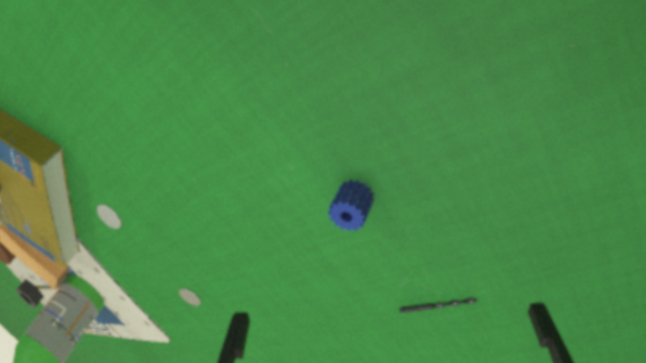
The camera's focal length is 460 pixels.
the book distance from fingertips:
34 cm
lateral move to align with the gear:
1 cm left
the bottle offset from the jaw tips along pointing direction:
16 cm
left or right from the fingertips to the coin at (109, 216):
left
